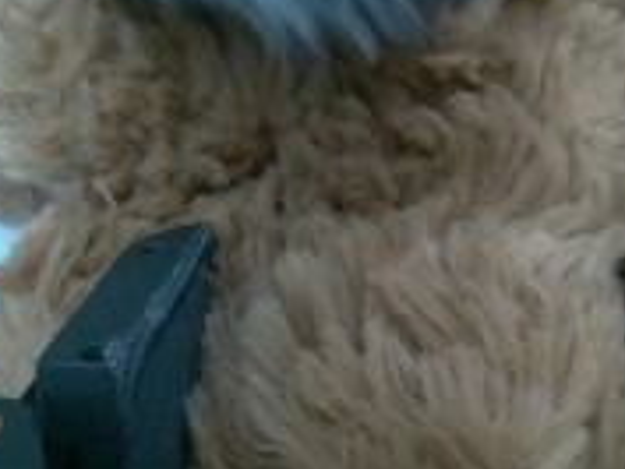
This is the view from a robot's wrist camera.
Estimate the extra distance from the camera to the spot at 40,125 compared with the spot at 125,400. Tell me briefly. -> About 6.7 centimetres.
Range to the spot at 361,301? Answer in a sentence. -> Its depth is about 9.6 centimetres.
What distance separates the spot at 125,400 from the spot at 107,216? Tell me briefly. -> Straight line: 5.5 centimetres.
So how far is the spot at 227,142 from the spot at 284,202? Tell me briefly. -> Just about 1.4 centimetres.
